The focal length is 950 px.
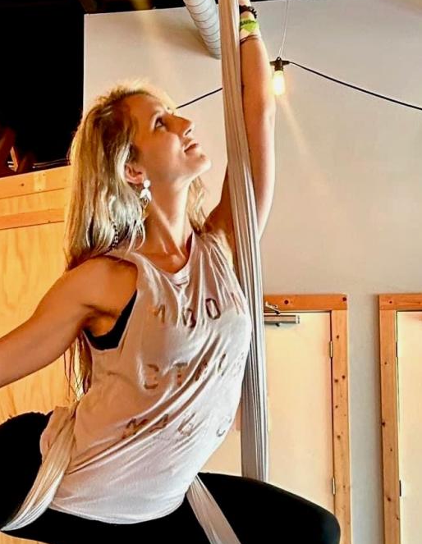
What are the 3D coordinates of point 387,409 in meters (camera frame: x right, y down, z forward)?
(1.02, 0.80, 5.63)

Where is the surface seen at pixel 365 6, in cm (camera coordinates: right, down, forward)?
(93, -161, 597)

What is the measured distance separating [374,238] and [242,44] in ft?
12.8

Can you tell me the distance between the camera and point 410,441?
5608 mm

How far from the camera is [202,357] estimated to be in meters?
1.65

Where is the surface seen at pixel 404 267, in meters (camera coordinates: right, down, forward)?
(1.13, -0.02, 5.74)

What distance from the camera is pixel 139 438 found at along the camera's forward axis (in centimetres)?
160

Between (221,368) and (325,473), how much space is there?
13.5 ft

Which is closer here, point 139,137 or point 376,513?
point 139,137

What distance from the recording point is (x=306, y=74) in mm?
5928

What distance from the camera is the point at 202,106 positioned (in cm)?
597

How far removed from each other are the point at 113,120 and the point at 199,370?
52cm

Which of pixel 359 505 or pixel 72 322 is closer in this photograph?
pixel 72 322

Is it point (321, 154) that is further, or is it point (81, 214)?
point (321, 154)

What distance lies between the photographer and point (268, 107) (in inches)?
76.4

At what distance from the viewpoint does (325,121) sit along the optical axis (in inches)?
231

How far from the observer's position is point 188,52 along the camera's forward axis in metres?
6.04

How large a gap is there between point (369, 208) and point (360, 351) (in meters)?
0.85

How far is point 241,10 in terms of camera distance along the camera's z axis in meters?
2.00

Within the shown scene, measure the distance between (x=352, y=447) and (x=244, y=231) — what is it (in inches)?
161

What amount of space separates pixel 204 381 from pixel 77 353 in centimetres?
28
